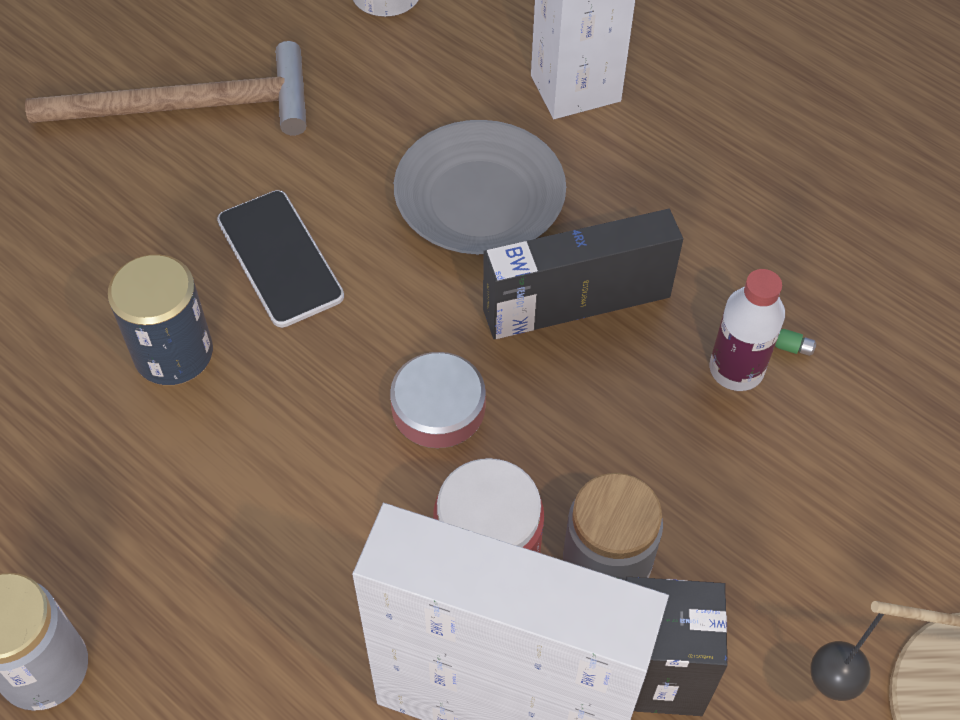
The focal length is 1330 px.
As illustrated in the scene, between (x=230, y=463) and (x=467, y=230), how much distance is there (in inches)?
13.09

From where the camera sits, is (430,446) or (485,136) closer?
(430,446)

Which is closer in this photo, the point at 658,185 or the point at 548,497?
the point at 548,497

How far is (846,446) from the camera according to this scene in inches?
47.03

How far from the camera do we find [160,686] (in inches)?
42.28

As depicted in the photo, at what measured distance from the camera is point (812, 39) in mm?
1464

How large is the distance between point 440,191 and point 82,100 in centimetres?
38.6

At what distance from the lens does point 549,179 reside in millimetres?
1334

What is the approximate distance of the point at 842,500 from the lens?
1166 millimetres

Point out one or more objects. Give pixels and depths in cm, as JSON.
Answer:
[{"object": "jar", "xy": [614, 527], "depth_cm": 104.6}, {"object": "box", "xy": [580, 273], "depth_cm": 119.9}]

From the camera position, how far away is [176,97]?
4.536 ft

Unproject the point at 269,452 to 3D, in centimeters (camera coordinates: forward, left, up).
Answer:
(118.8, 18.8, -8.3)

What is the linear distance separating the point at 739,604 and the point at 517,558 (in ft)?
1.11

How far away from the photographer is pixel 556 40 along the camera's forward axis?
131.2 cm

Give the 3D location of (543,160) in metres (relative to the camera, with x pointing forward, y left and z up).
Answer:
(1.345, -0.064, 0.202)

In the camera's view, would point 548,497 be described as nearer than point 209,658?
No

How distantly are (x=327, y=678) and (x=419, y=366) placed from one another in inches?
11.30

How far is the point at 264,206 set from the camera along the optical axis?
1.32 meters
